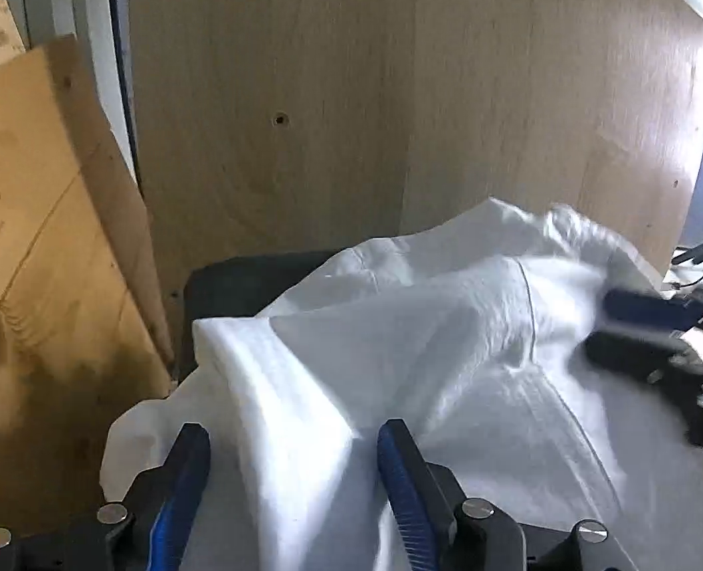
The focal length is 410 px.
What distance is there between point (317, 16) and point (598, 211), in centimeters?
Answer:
27 cm
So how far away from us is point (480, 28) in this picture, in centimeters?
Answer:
21 cm
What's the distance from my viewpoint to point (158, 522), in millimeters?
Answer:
65 mm
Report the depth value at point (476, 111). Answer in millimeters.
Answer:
241 mm
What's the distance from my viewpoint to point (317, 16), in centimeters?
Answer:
19 cm
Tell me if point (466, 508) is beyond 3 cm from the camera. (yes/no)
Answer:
yes
